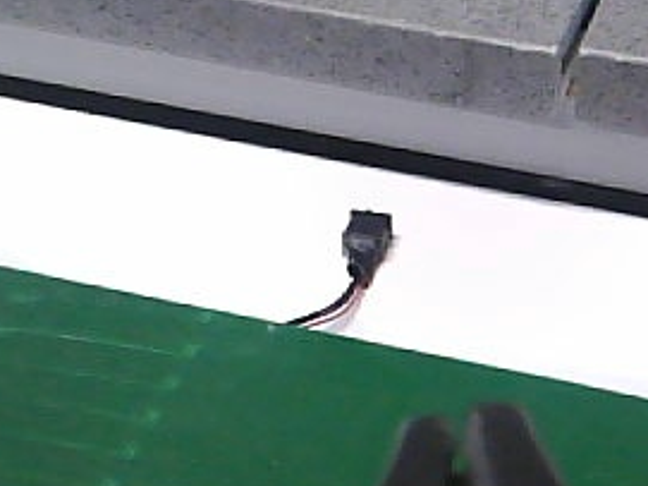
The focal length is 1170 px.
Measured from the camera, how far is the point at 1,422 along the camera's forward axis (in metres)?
0.42

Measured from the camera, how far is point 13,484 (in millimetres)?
396

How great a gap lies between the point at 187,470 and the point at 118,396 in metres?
0.04

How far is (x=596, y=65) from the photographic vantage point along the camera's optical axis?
1.688 feet

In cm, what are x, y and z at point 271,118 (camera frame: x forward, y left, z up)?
(62.7, 2.8, 6.6)

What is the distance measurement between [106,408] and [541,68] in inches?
9.54

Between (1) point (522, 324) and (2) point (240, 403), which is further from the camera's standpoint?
(1) point (522, 324)

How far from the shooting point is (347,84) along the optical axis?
22.62 inches

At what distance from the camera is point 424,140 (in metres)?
0.60

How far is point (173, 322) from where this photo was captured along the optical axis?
442 millimetres

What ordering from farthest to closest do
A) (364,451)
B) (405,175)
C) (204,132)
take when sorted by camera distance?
(204,132), (405,175), (364,451)

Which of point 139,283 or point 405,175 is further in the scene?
point 405,175

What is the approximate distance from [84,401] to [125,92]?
27.3 cm

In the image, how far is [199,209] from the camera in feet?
1.97

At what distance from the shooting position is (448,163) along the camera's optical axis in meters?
0.60

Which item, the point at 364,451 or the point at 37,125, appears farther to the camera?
the point at 37,125

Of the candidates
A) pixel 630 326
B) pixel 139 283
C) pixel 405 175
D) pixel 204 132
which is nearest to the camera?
pixel 630 326

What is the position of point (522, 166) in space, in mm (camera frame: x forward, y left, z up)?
(586, -100, 38)

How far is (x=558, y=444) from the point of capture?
1.265 ft

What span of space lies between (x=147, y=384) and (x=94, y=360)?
24 millimetres

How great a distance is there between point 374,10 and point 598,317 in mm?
176

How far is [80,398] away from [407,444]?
0.33 metres

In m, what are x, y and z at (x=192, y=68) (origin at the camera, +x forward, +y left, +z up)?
(0.620, 0.068, 0.091)
